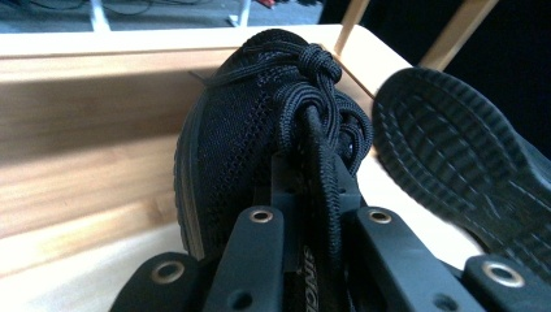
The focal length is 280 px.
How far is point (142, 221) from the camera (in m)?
0.20
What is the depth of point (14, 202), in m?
0.18
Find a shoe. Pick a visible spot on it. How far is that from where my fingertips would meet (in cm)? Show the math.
Where the fingertips would meet: pixel (299, 174), depth ≈ 11.4 cm
Shoe: pixel (461, 163), depth ≈ 25.1 cm
Ahead = object depth - fingertip depth = 25.1 - 11.4 = 13.7 cm
Right of the fingertips ≈ 15.7 cm
Down from the fingertips ≈ -0.1 cm
Straight-line distance = √(ahead² + right² + down²) = √(13.7² + 15.7² + (-0.1)²) = 20.8 cm
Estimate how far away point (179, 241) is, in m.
0.20
